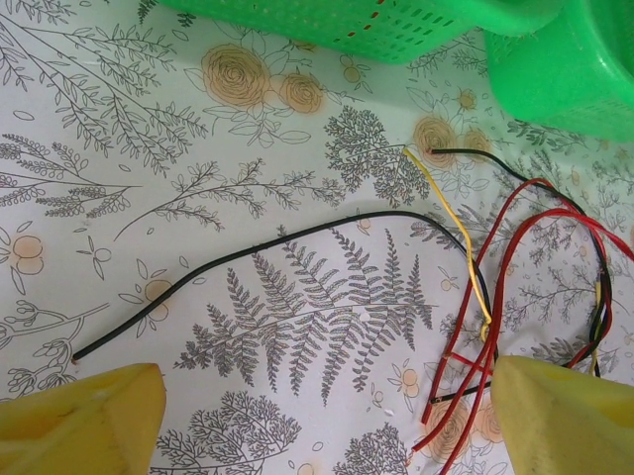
Prompt: Estimate how far from the lens the surface at x=23, y=141 is. A rough figure will do. Use a full sentence.
Response: The photo places the surface at x=23, y=141 at a depth of 17 centimeters.

Prompt: If I'm looking through this camera, how far away is the surface at x=250, y=379? A rough figure will do. Use a full sentence.
Response: The photo places the surface at x=250, y=379 at a depth of 20 centimeters.

Prompt: Verify: the surface at x=526, y=251 has smaller depth from the camera than the surface at x=213, y=90.
Response: nope

Prompt: I need the actual distance from the surface at x=23, y=141 to the surface at x=33, y=243, not the on-screen one. A rough figure will do. Use a full sentence.
Response: Going straight from the surface at x=23, y=141 to the surface at x=33, y=243 covers 5 centimeters.

Prompt: By how much does the camera's distance to the surface at x=327, y=263 exceed its distance to the surface at x=33, y=243? A rough figure will do. Use a full sentence.
Response: In this image, the surface at x=327, y=263 is behind the surface at x=33, y=243 by roughly 6 centimeters.

Prompt: How far is the surface at x=148, y=68 from me, looking through this camera? A rough figure will do. Use a full sentence.
Response: From the viewpoint of this photo, the surface at x=148, y=68 is 20 centimeters away.

Prompt: Find the real distance, not the image one, between the surface at x=250, y=379 and the surface at x=327, y=263. A rough figure will do. Use a full sentence.
Response: Going straight from the surface at x=250, y=379 to the surface at x=327, y=263 covers 8 centimeters.

Prompt: What's the straight distance from the surface at x=148, y=68 over to the surface at x=213, y=90? A rough figure will do. Use a full sentence.
Response: The actual distance between the surface at x=148, y=68 and the surface at x=213, y=90 is close to 3 centimeters.

